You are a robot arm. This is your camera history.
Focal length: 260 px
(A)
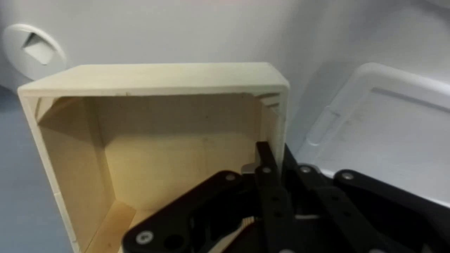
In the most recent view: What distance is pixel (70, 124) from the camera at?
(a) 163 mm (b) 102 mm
a
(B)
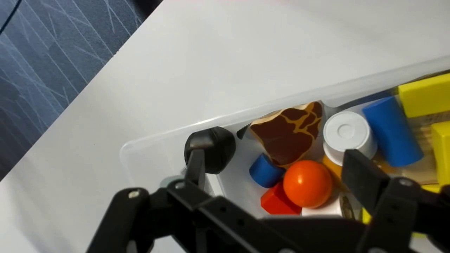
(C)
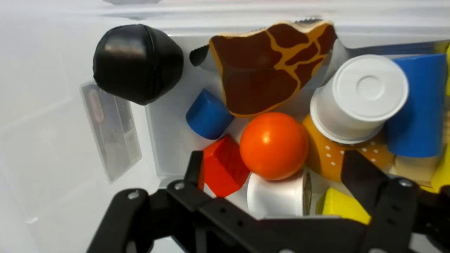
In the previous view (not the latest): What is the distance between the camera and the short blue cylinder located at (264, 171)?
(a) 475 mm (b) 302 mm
b
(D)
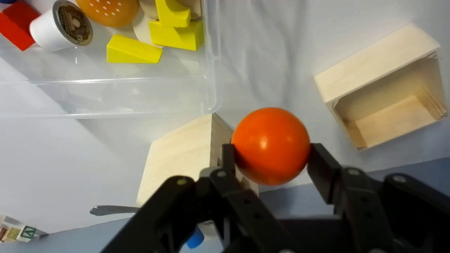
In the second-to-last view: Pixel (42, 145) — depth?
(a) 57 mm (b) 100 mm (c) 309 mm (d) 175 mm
c
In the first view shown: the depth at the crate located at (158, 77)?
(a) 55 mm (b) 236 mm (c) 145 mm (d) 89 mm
c
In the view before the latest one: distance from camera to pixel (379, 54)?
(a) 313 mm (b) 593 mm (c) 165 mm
c
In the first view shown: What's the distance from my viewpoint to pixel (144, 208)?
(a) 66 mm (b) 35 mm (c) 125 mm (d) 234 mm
d
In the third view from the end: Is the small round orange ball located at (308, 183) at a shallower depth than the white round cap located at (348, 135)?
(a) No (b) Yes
a
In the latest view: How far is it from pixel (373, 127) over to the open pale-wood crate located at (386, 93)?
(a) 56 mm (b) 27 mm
a
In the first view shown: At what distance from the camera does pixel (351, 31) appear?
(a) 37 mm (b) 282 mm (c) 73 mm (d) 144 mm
b
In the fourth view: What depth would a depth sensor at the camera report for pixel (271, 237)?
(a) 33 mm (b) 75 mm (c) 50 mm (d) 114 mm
b
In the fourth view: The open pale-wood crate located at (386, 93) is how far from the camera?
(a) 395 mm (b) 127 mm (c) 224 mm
a
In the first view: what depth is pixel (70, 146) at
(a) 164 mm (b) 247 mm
a
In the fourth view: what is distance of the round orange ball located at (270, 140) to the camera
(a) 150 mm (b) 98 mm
a
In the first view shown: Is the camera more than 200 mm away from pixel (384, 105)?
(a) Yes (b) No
a
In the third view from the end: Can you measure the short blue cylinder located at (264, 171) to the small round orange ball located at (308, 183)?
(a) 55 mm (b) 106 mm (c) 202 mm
a
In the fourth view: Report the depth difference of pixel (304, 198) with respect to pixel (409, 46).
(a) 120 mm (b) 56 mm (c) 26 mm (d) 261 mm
d
